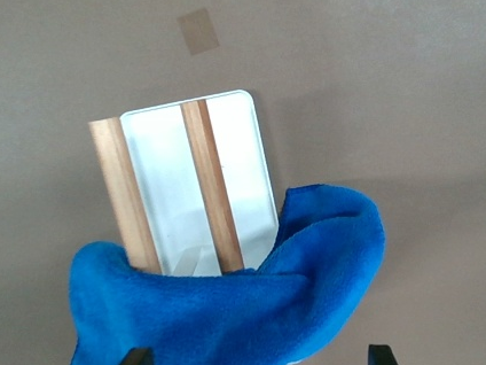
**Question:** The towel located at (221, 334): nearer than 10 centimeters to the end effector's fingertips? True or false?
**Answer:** true

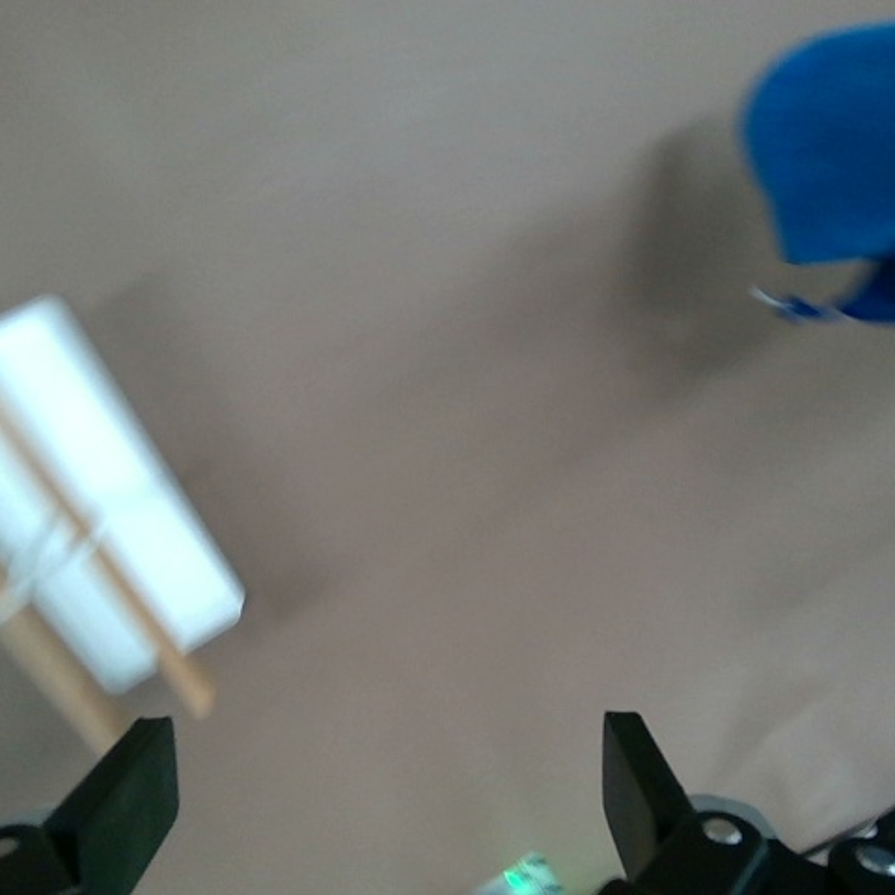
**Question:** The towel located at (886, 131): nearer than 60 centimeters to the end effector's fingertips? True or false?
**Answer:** true

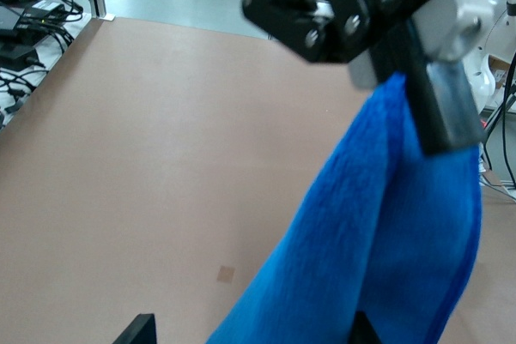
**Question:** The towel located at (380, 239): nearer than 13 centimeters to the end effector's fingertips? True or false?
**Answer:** true

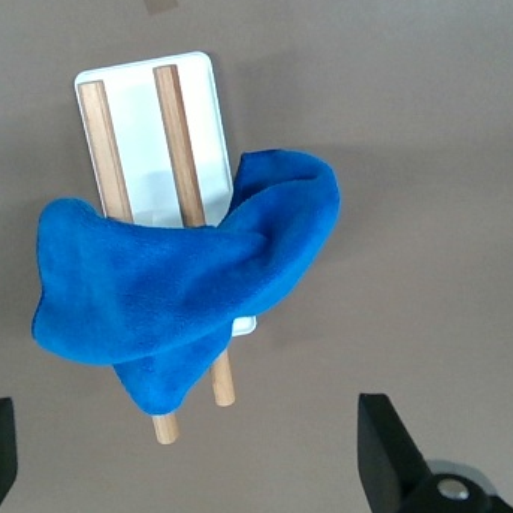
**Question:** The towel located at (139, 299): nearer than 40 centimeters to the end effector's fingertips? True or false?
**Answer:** true

